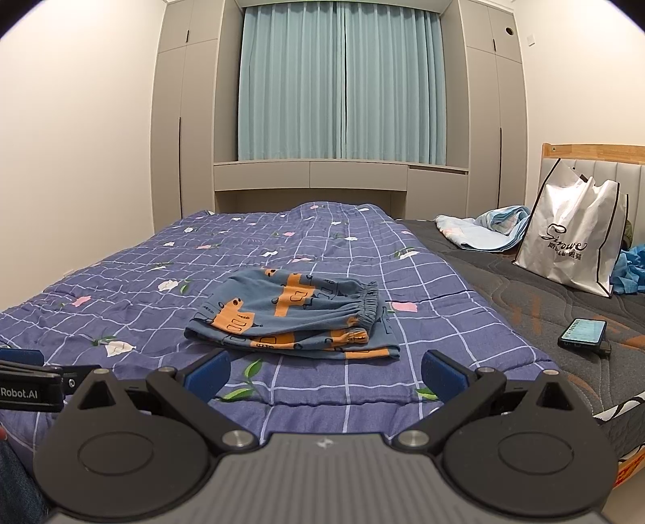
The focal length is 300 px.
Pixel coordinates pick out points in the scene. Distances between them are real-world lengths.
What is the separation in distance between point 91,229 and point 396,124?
2347mm

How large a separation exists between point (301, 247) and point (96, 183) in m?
1.533

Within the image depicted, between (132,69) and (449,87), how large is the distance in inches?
97.87

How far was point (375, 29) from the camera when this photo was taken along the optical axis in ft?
6.221

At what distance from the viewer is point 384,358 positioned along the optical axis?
304 millimetres

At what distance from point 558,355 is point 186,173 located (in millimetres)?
2274

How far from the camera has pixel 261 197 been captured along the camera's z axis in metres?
2.114

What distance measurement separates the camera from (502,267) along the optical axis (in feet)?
2.527

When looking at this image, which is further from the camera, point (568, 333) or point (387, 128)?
point (387, 128)

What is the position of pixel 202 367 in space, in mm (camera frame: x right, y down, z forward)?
(-47, 32, 102)

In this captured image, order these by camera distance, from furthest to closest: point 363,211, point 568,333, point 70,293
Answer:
point 363,211 > point 70,293 > point 568,333

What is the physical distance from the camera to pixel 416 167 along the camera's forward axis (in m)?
1.903

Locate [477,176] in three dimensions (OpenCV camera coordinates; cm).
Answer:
(110.2, -75.8, 188.9)

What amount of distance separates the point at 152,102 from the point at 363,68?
1.719 metres

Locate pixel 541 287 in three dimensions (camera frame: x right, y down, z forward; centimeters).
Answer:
(53.4, 1.8, 60.6)

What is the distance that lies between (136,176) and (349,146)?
1669 mm

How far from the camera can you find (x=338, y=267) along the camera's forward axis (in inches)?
23.81

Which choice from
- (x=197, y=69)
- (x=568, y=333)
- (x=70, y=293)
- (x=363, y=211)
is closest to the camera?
(x=568, y=333)

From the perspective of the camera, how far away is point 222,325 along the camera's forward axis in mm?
302

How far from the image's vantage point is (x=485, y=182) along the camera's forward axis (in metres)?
1.899

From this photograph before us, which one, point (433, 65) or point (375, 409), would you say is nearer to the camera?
point (375, 409)

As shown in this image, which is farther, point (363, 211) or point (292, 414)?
point (363, 211)

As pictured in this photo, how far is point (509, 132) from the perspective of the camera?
1.758m
